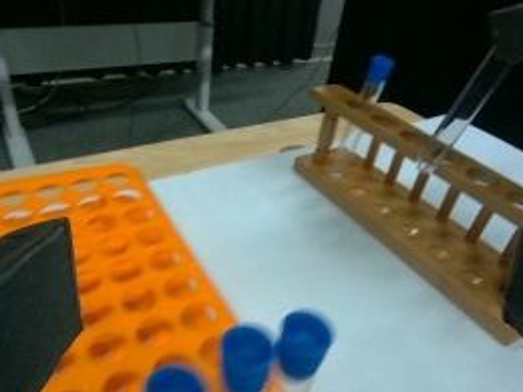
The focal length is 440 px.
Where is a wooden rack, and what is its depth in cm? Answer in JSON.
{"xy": [439, 246], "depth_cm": 34.1}
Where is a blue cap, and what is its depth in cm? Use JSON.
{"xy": [173, 384], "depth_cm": 11.2}
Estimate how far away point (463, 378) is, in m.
0.264
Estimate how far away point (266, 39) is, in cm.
246.0
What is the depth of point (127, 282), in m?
0.230
